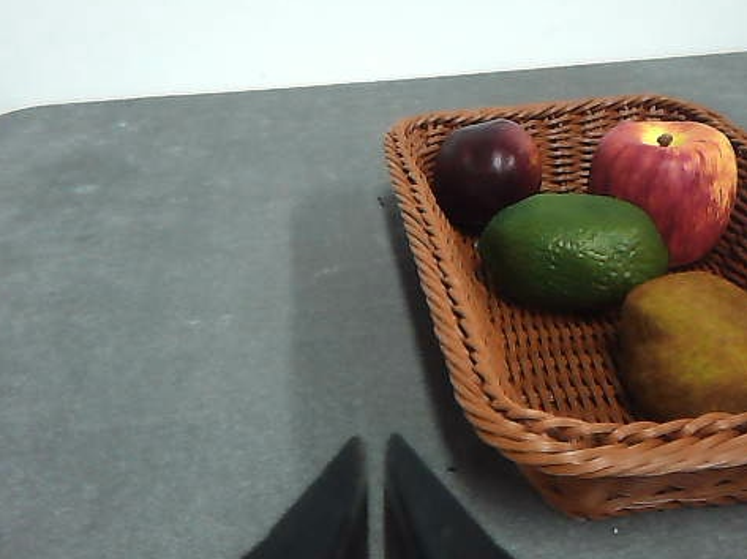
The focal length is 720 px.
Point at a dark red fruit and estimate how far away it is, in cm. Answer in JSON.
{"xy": [487, 169], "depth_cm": 38.6}
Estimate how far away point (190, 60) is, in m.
0.681
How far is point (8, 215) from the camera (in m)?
0.486
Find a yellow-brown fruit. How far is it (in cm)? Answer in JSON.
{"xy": [705, 343], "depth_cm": 25.5}
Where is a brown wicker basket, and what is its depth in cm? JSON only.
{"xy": [555, 435], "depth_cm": 20.8}
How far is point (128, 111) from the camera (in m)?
0.668
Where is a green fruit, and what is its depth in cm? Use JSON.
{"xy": [575, 250], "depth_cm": 31.5}
